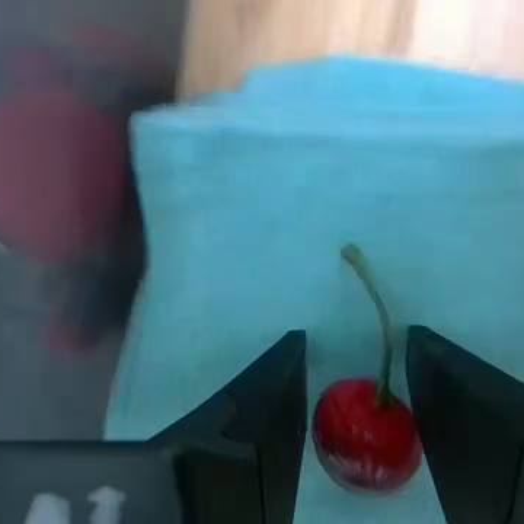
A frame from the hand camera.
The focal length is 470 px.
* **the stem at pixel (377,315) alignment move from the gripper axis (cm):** right by 0.4, up by 1.0
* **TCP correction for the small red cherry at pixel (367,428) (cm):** right by 0.2, down by 0.9
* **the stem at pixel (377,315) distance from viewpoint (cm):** 10.2
